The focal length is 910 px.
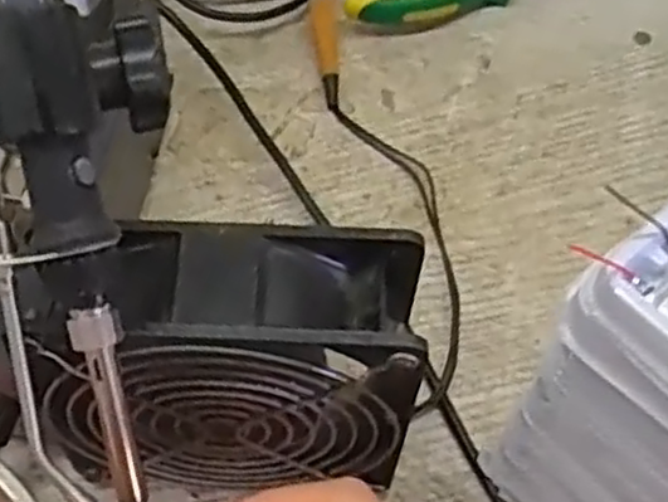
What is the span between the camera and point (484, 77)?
1.539 feet

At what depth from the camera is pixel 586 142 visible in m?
0.447

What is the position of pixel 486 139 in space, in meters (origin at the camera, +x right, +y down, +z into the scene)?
(0.072, -0.053, 0.448)

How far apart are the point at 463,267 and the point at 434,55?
125 mm

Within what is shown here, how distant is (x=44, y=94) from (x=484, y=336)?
0.234 m

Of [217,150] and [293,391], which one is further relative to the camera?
[217,150]

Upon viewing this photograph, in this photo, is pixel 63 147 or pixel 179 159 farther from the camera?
pixel 179 159

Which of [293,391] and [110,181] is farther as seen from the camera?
[110,181]

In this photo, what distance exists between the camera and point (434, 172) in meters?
0.437

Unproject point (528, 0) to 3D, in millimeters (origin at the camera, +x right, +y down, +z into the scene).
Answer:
(101, -130, 497)

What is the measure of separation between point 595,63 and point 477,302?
15.5cm

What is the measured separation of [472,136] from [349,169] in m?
0.062

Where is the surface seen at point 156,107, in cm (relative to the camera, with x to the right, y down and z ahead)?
(-4.9, -4.0, 25.2)

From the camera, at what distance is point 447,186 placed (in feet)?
1.418

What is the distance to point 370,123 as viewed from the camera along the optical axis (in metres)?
0.451

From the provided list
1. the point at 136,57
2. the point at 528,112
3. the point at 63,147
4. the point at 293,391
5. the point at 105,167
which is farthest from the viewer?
the point at 528,112

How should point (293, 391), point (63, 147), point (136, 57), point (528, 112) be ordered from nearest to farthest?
point (63, 147), point (136, 57), point (293, 391), point (528, 112)

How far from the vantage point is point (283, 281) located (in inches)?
10.44

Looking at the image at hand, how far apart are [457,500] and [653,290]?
0.437ft

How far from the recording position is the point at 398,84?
0.463 metres

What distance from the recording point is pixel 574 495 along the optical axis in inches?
12.17

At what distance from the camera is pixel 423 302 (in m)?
0.397

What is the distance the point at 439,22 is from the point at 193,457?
272 millimetres
